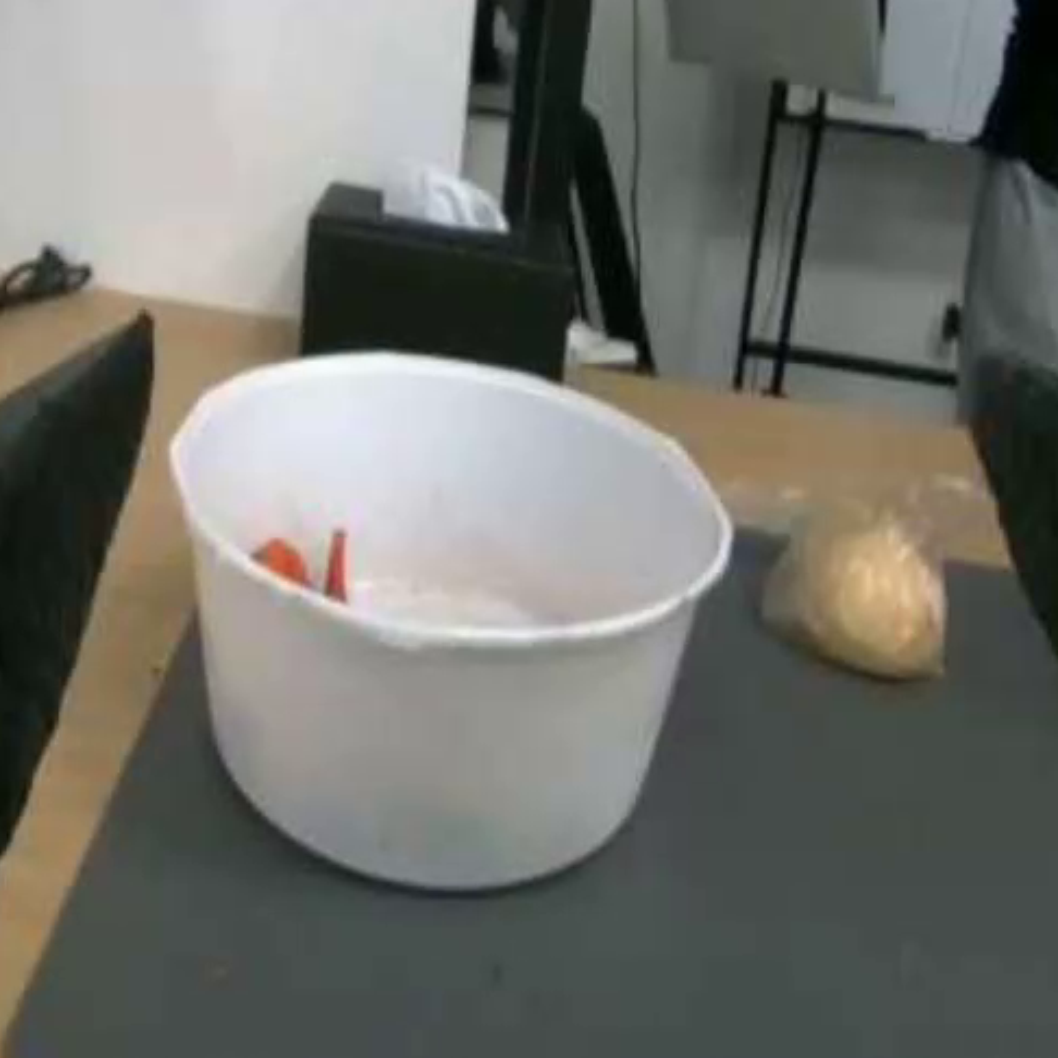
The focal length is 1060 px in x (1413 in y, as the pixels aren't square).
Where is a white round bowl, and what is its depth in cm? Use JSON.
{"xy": [445, 732], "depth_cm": 36.1}
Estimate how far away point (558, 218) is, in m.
1.04
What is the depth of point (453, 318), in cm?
79.1
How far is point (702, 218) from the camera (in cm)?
291.1
